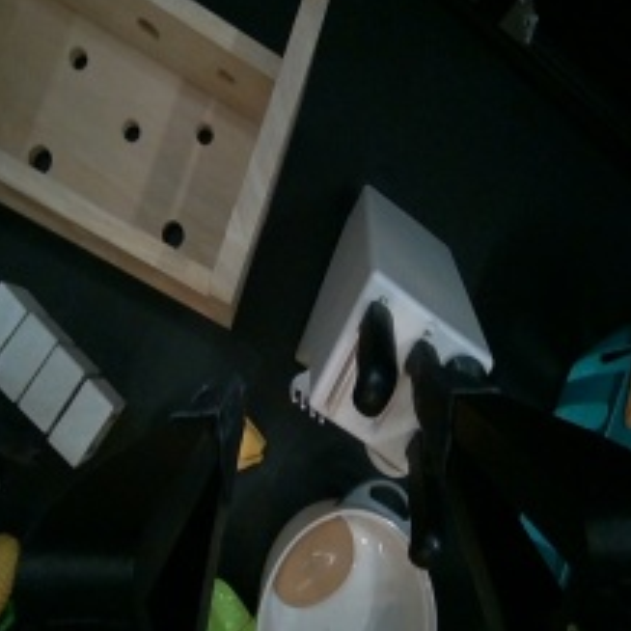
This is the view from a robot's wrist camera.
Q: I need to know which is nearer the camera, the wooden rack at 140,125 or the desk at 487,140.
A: The wooden rack
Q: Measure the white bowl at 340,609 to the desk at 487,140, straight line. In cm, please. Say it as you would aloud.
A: Thirty centimetres
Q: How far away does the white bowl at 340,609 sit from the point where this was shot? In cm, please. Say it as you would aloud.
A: Thirty-two centimetres
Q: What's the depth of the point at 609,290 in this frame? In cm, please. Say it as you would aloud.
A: Thirty-nine centimetres
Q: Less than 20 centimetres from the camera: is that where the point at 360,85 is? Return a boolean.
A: False
